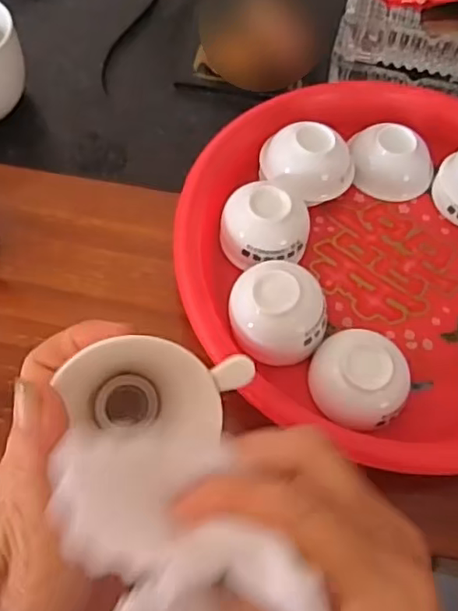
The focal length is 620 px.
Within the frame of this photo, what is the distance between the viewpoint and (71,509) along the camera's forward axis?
0.656ft

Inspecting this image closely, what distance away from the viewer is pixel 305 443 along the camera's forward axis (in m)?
0.222

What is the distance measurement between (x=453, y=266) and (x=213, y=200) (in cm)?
15.5

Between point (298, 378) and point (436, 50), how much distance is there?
23.8 centimetres

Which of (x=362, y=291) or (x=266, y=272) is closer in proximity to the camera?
(x=266, y=272)

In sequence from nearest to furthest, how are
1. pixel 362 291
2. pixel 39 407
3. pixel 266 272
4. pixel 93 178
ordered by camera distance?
pixel 39 407 < pixel 266 272 < pixel 362 291 < pixel 93 178

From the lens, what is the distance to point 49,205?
39.9cm

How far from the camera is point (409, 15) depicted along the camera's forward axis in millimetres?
424

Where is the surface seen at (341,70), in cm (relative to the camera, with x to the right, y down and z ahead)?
(8.2, -17.1, 43.6)

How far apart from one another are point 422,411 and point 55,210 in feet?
0.827

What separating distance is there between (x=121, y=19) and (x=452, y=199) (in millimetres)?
295

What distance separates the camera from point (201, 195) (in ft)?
1.227

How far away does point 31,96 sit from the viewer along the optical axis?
17.46 inches

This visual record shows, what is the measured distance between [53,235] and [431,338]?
0.779 feet

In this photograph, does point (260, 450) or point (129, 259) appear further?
point (129, 259)

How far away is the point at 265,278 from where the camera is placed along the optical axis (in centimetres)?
33.2

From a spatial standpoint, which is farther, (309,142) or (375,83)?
(375,83)

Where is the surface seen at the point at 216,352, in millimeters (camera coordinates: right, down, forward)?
(-6, 24, 333)

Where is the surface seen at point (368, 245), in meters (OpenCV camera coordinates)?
(0.088, -0.038, 0.391)

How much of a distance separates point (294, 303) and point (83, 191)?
0.555 feet

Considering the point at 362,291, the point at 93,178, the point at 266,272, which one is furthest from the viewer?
the point at 93,178

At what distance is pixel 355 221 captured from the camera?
1.308 ft

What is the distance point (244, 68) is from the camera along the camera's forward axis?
442 millimetres
